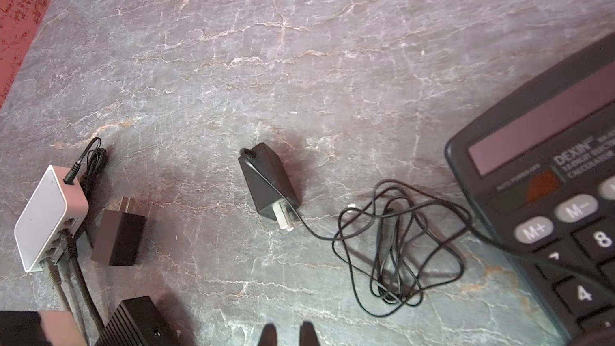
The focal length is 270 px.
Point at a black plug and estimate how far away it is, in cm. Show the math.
Pixel: (267, 180)
Endpoints: (254, 146), (286, 230)
Size in the image = √((286 − 254)² + (230 − 146)²) = 90 px
Physical size ≈ 6.7 cm
Distance = focal length × physical size ÷ size in the image = 270 × 6.7 ÷ 90 = 20.1 cm
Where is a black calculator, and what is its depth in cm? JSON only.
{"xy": [565, 159], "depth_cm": 14.6}
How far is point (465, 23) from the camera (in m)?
0.211
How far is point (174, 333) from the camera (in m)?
0.245
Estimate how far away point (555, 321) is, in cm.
14.1
